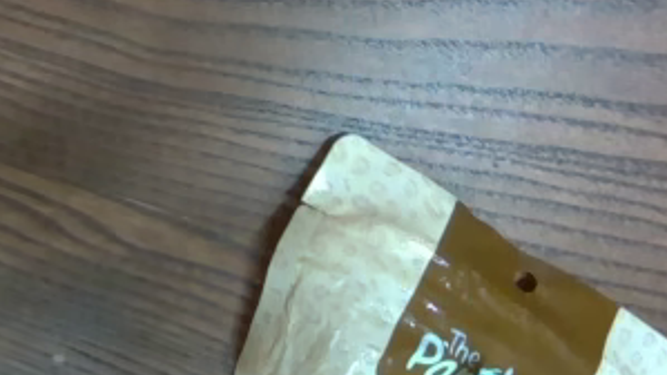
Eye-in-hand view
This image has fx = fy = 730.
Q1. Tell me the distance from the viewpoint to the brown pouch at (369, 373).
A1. approx. 22 cm

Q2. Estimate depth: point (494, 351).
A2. approx. 24 cm

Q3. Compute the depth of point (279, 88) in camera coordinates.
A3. approx. 24 cm

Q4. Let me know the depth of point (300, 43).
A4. approx. 24 cm

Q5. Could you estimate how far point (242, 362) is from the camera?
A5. approx. 24 cm

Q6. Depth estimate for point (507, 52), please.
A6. approx. 25 cm

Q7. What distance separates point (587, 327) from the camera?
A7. approx. 26 cm

